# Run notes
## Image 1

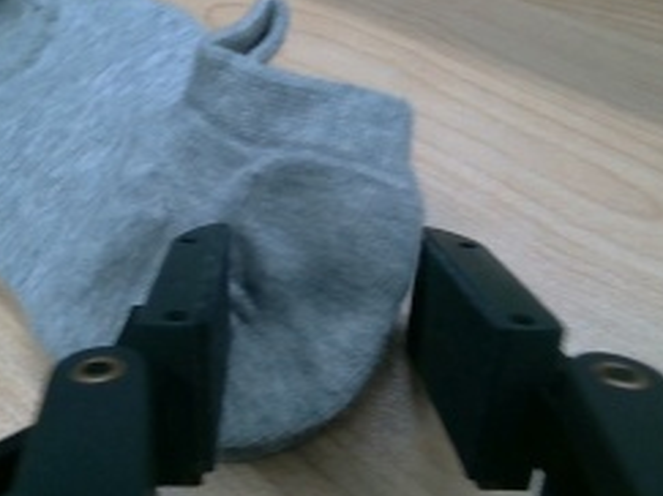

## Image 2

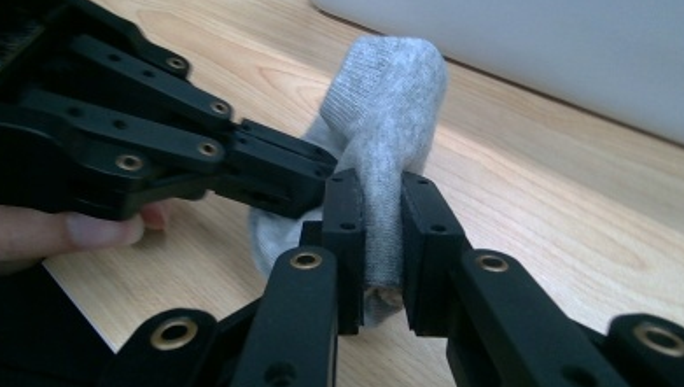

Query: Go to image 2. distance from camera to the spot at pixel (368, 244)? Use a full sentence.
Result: The camera's distance to the spot at pixel (368, 244) comes out to 8.7 cm.
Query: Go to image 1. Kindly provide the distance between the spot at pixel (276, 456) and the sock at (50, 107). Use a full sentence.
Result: The distance from the spot at pixel (276, 456) to the sock at (50, 107) is 9.8 cm.
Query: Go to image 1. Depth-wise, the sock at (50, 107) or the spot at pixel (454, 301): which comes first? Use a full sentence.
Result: Between the sock at (50, 107) and the spot at pixel (454, 301), the one more in the foreground is the spot at pixel (454, 301).
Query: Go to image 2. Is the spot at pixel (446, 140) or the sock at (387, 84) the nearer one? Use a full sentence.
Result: For the spot at pixel (446, 140) versus the sock at (387, 84), closer to the camera is the sock at (387, 84).
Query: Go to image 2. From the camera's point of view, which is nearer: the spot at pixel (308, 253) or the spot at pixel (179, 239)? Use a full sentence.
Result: Of the spot at pixel (308, 253) and the spot at pixel (179, 239), the lower depth value goes to the spot at pixel (308, 253).
